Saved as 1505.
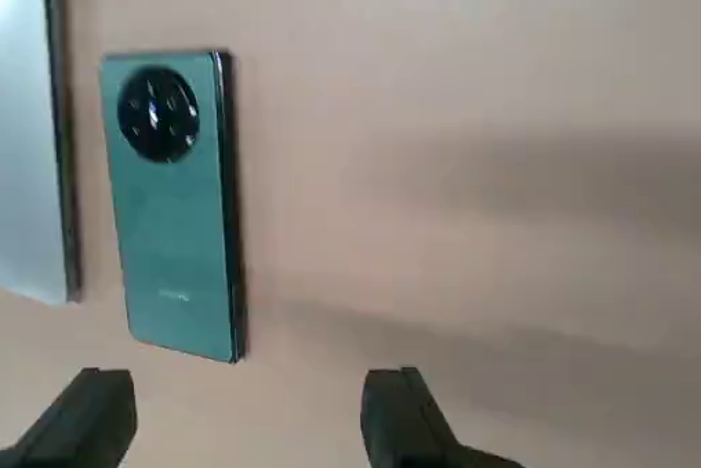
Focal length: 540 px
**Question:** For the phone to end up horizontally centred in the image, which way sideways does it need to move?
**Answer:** right

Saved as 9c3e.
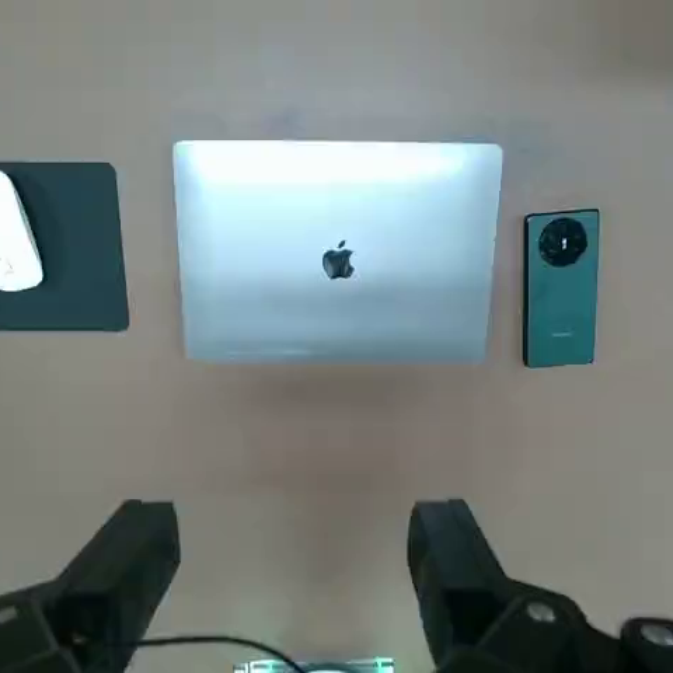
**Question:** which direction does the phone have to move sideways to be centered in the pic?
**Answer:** left

